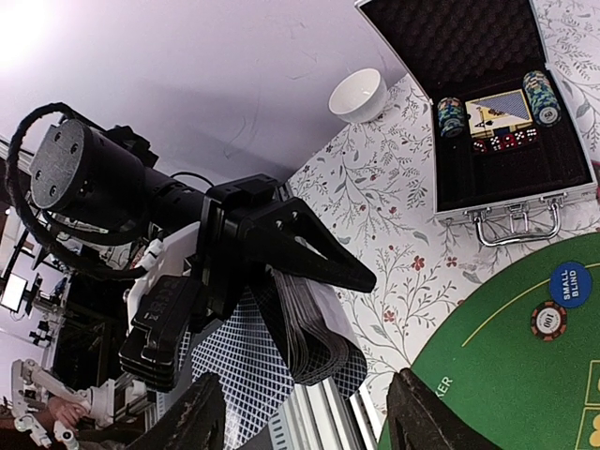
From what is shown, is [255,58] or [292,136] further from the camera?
[292,136]

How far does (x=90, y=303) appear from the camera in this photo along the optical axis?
2.954 m

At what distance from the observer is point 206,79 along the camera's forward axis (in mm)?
564

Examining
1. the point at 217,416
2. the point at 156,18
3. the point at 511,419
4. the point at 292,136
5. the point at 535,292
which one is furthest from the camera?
the point at 292,136

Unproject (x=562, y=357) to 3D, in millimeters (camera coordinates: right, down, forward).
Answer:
(253, 130, 218)

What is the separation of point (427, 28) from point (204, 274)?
393mm

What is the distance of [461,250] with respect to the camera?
0.354 metres

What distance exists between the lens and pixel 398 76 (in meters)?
0.631

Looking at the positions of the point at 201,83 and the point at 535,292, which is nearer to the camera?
the point at 535,292

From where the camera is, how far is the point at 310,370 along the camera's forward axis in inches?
5.68

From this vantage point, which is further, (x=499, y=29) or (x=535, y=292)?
(x=499, y=29)

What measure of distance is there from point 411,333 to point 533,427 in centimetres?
18.3

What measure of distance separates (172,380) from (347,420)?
31.9 centimetres

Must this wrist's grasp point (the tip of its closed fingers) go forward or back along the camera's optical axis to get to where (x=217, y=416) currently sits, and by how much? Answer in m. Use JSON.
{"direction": "back", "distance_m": 0.021}

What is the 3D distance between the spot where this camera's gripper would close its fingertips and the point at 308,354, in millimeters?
48

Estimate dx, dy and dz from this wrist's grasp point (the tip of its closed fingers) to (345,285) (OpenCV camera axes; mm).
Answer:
(23, -17, 83)

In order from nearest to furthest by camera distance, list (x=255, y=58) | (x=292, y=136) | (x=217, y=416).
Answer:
1. (x=217, y=416)
2. (x=255, y=58)
3. (x=292, y=136)

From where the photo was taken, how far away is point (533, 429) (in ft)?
0.666

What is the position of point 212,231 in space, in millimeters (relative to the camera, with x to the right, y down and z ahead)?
(-50, 4, 175)

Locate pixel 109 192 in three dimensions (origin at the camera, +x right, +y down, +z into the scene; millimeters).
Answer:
(-115, -18, 167)

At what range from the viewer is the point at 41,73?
1.451 ft

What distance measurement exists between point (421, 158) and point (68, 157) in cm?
45.1

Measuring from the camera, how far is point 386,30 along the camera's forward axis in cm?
35.2

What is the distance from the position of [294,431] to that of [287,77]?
2.048ft

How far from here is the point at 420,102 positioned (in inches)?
20.24

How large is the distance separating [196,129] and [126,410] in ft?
2.568

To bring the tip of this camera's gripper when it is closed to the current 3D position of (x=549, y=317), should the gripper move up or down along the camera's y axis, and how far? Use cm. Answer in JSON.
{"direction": "down", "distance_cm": 4.2}
